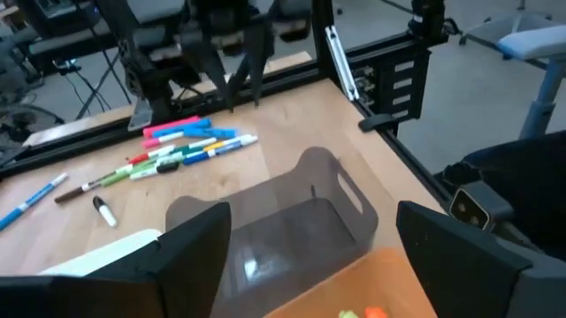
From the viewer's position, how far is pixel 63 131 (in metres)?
0.682

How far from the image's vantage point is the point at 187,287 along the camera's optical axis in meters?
0.071

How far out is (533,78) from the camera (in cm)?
173.1

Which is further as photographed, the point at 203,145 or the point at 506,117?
the point at 506,117

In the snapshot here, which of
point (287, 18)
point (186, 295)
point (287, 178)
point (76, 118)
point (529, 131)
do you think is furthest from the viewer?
point (76, 118)

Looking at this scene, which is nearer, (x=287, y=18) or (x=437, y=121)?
(x=287, y=18)

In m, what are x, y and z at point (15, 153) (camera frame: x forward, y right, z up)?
(0.618, -0.589, 0.019)

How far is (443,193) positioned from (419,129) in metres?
1.384

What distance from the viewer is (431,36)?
614 mm

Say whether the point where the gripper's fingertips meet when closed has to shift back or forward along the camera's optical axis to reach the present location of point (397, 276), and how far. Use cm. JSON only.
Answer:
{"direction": "forward", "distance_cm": 14.0}

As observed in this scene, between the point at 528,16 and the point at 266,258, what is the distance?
9.407ft

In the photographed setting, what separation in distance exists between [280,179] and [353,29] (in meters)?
2.953

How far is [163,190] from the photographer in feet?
1.516

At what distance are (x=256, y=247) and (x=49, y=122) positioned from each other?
2.460m

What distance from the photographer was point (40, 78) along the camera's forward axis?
394.2 centimetres

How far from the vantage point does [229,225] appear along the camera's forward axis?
0.345 ft

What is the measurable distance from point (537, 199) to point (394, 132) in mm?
316

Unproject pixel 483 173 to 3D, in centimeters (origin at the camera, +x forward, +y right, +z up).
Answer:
(60.7, 42.3, -2.5)

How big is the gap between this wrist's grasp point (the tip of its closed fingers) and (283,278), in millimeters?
152

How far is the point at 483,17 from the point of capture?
2411 mm

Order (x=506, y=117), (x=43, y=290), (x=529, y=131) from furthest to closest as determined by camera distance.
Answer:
(x=506, y=117), (x=529, y=131), (x=43, y=290)

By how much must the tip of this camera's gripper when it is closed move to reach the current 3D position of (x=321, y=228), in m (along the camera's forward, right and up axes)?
(0.239, 0.034, -0.062)

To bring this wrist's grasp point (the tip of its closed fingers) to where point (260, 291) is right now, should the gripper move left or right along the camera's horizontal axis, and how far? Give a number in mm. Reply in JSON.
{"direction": "left", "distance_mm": 31}

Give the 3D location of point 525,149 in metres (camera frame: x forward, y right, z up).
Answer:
(0.619, 0.526, 0.026)

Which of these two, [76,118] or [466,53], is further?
[76,118]

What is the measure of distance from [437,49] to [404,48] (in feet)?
6.455

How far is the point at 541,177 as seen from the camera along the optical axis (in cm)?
55.9
